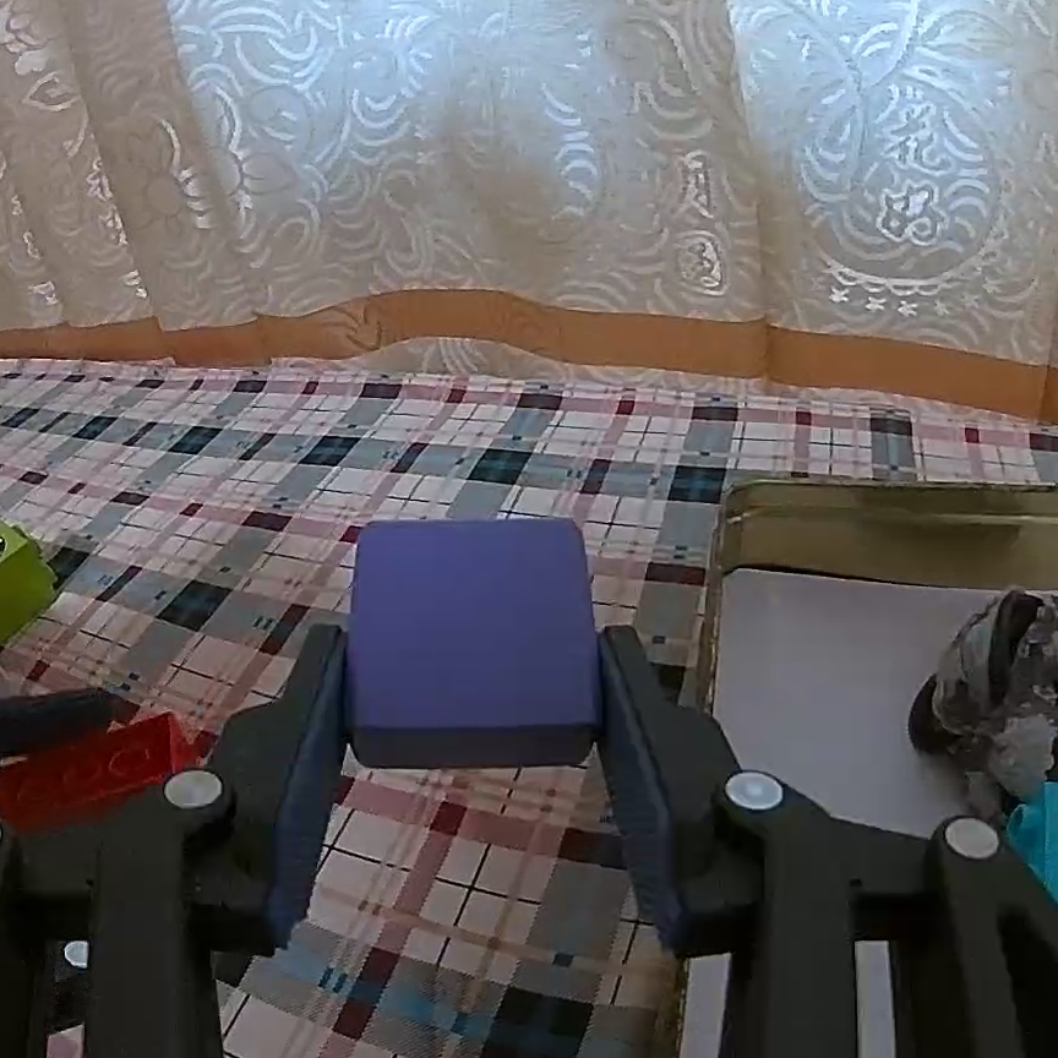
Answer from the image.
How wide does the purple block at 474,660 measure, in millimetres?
Probably around 38 mm.
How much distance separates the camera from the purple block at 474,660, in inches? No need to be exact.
4 in.
